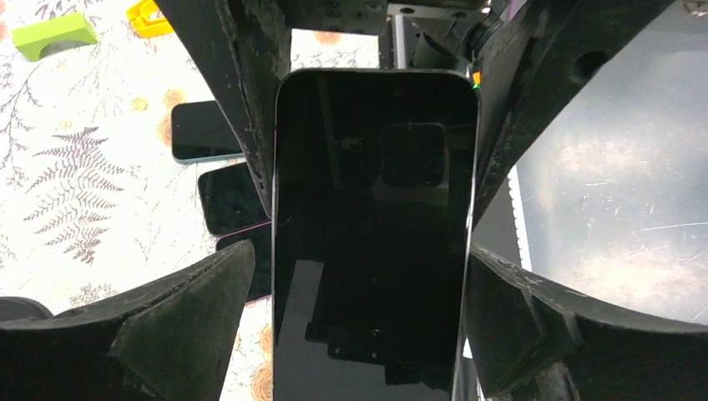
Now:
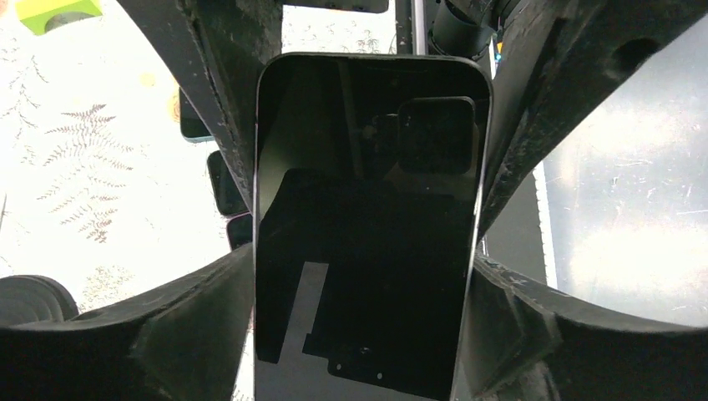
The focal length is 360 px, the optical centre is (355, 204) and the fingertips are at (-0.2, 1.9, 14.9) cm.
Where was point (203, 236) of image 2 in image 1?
[191, 255]
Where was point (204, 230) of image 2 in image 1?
[193, 250]
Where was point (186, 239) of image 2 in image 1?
[175, 258]
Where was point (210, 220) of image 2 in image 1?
[199, 239]
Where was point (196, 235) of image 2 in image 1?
[185, 254]
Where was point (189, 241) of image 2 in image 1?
[178, 260]
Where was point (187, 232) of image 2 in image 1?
[176, 252]
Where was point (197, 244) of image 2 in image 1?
[186, 263]
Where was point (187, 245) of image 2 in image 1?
[176, 264]
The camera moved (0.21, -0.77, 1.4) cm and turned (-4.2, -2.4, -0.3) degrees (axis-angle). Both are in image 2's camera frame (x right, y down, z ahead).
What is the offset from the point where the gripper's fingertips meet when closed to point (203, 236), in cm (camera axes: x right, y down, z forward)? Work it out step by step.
In image 1: (191, 255)
Lens distortion: small
Without the rotation = (191, 255) rotated by (4.2, 2.4, 0.3) degrees = (210, 227)
Parallax in y = 227 − 236 = -9 px, too small to triangulate
Depth ≈ 35.7 cm
Right of the camera = (x − centre x) × depth / focal length = (203 − 355) × 35.7 / 360 = -15.1 cm
Down from the camera = (y − centre y) × depth / focal length = (236 − 204) × 35.7 / 360 = 3.2 cm
Offset = (right, down, depth) − fingertips = (-15.1, 3.2, 35.7) − (-0.2, 1.9, 14.9) = (-14.9, 1.3, 20.8) cm
If I closed now, would that point be between the fingertips? no
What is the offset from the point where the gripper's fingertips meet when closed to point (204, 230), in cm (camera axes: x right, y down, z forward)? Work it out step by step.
In image 1: (193, 250)
Lens distortion: small
Without the rotation = (193, 250) rotated by (4.2, 2.4, 0.3) degrees = (212, 222)
Parallax in x = 212 − 204 = 8 px, too small to triangulate
Depth ≈ 35.9 cm
Right of the camera = (x − centre x) × depth / focal length = (204 − 355) × 35.9 / 360 = -15.1 cm
Down from the camera = (y − centre y) × depth / focal length = (230 − 204) × 35.9 / 360 = 2.6 cm
Offset = (right, down, depth) − fingertips = (-15.1, 2.6, 35.9) − (-0.2, 1.9, 14.9) = (-14.9, 0.7, 21.0) cm
If I closed now, would that point be between the fingertips? no
